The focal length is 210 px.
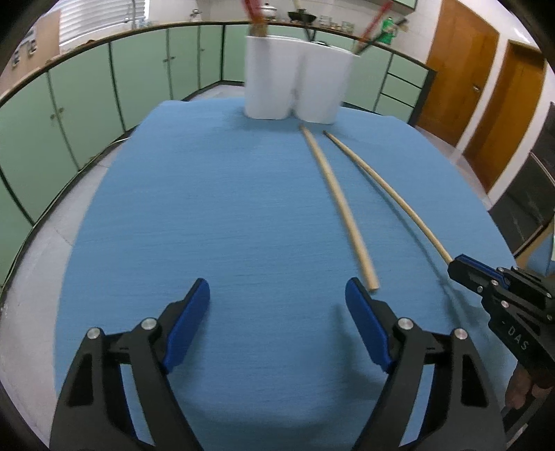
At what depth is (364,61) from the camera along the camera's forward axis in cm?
140.0

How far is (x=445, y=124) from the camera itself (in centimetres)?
189.7

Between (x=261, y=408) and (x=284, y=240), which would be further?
(x=284, y=240)

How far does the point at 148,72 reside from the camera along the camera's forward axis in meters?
0.969

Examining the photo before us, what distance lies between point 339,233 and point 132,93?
1.573 m

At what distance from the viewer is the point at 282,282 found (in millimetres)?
135

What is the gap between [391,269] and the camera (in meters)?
0.150

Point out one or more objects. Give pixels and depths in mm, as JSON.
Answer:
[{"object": "loose chopstick", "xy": [338, 201], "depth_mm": 183}, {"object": "held chopstick", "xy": [392, 194], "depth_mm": 196}, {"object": "blue-covered table", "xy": [208, 208], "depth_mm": 166}, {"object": "holder", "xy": [291, 87], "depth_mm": 240}]

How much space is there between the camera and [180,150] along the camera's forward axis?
21.4 cm

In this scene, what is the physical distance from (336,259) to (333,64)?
24.1 centimetres

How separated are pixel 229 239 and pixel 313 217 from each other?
0.228 ft

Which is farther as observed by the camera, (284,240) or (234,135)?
(234,135)

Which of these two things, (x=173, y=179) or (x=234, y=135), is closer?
(x=173, y=179)

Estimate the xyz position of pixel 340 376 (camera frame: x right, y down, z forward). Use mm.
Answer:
(37, 88, 100)

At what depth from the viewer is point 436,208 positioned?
0.684 ft

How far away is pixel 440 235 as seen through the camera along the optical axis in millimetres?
181

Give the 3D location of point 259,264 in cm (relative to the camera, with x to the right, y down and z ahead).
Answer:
(-1.3, 2.5, 14.1)
